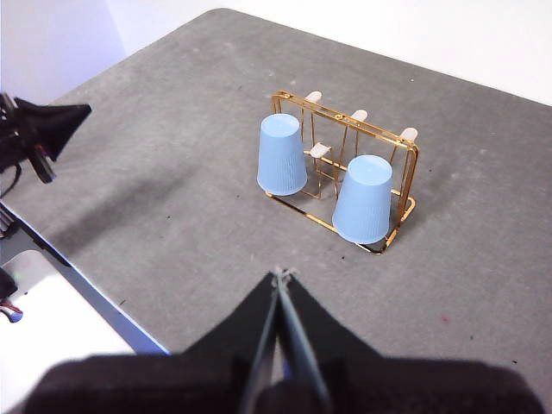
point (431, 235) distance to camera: 591 millimeters
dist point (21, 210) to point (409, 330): 656 millimeters
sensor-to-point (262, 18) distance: 1046 millimeters
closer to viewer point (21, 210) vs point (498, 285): Point (498, 285)
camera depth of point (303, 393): 85 millimeters
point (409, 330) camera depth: 505 millimeters
